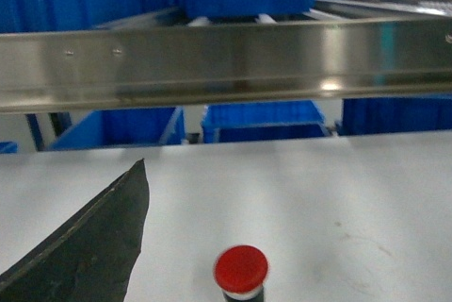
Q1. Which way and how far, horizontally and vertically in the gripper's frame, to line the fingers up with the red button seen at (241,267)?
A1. It's 2.4 centimeters left and 16.4 centimeters down.

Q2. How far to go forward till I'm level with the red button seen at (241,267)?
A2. 9.3 centimeters.

